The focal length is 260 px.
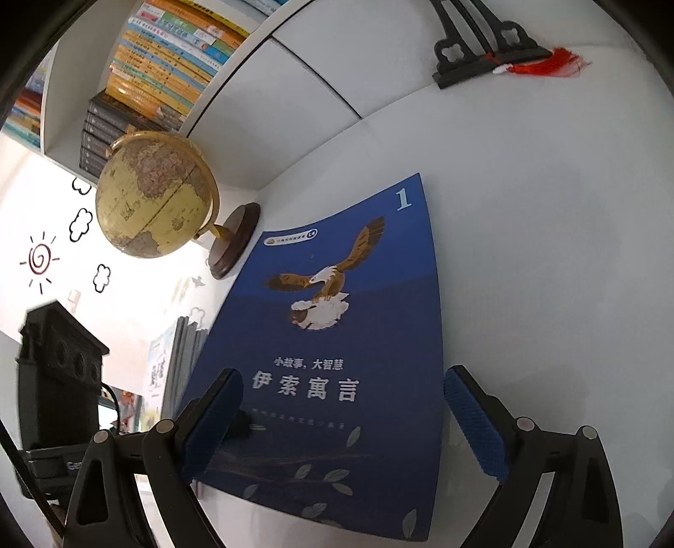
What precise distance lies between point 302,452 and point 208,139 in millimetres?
423

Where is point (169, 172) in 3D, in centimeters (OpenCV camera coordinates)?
(-19.9, -14.7, 23.0)

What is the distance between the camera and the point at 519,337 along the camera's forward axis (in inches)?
3.86

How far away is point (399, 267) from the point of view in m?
0.155

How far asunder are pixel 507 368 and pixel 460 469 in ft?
0.170

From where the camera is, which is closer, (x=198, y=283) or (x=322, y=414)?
(x=322, y=414)

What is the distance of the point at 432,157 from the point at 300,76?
8.15 inches

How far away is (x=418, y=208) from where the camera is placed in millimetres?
163

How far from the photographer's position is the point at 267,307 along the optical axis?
197mm

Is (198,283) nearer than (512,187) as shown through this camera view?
No

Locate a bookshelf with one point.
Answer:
[169, 63]

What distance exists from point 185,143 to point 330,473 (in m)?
0.356

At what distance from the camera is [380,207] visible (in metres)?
0.189

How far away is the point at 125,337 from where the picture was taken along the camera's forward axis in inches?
42.44

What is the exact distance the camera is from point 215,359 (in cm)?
18.0

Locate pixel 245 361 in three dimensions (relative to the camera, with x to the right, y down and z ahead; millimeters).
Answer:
(-66, 45, 171)

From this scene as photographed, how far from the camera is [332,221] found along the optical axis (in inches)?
8.62

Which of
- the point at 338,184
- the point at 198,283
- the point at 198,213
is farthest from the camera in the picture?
the point at 198,283
